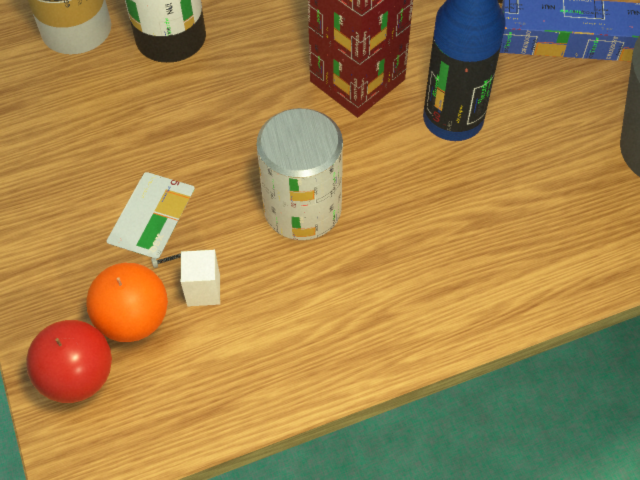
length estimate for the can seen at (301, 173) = 0.12 m.
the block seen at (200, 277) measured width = 0.03 m.
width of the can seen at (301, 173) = 0.07 m.
